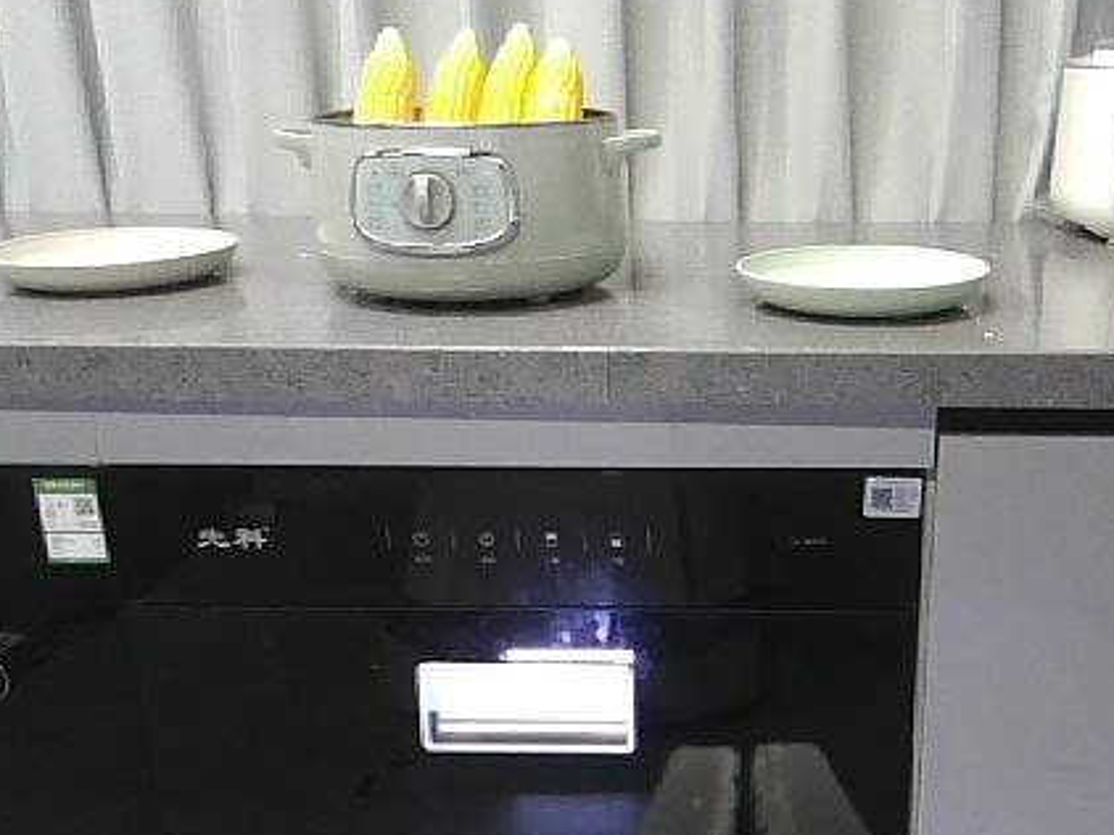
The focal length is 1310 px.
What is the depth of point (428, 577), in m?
0.968
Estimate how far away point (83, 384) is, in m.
0.909
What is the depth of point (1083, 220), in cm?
133.9
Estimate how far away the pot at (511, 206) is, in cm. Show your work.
True size ≈ 23.4 cm
Endpoints: (315, 206), (624, 206)
Size in the image = 624 - 315 = 309 px
Distance from the camera = focal length · true size / size in the image = 1310 · 23.4 / 309 = 99.2 cm
